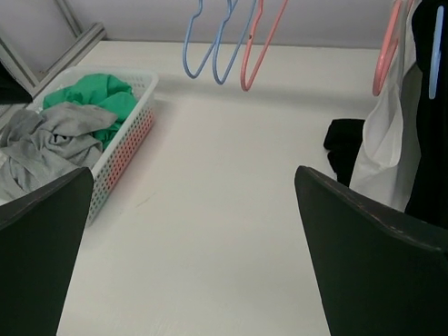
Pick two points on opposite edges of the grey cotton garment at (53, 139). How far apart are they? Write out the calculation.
True span: about 18.9 cm
Endpoints: (7, 158), (114, 114)
Span in the image = sqrt((114 - 7)^2 + (158 - 114)^2) = 116 px
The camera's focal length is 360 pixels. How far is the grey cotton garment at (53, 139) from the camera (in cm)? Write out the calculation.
Depth = focal length * true span / span in the image = 360 * 18.9 / 116 = 58.7 cm
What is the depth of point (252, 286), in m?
0.48
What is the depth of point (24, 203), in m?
0.10
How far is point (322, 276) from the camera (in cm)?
12.1
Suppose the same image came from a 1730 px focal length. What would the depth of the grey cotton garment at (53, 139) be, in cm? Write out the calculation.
Depth = focal length * true span / span in the image = 1730 * 18.9 / 116 = 281.9 cm
